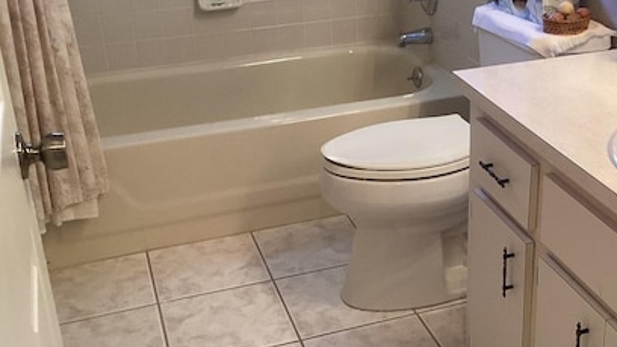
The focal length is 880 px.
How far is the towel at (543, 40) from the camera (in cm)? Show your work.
Endpoints: (473, 13), (616, 35)
Physical size ≈ 37.0 cm
Apparent size = √((616 − 473)² + (35 − 13)²) = 145 px
Distance = focal length × physical size ÷ apparent size = 880 × 37.0 ÷ 145 = 224.6 cm
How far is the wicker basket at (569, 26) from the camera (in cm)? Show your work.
Endpoints: (542, 26), (589, 26)
Physical size ≈ 11.9 cm
Apparent size = 589 − 542 = 47 px
Distance = focal length × physical size ÷ apparent size = 880 × 11.9 ÷ 47 = 222.8 cm
